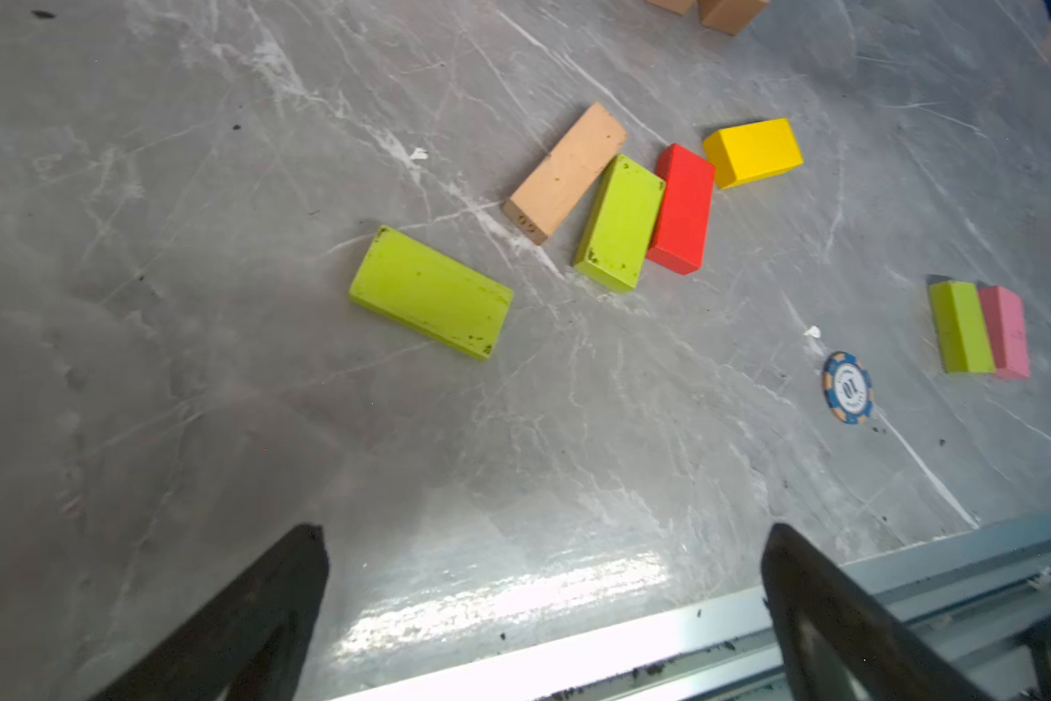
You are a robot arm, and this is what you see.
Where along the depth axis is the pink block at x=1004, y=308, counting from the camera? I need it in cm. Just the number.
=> 34
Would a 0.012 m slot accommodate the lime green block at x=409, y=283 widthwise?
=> no
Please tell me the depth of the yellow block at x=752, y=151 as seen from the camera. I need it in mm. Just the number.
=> 270
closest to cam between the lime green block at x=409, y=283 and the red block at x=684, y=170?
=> lime green block
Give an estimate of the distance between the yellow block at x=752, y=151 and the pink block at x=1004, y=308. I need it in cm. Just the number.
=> 24
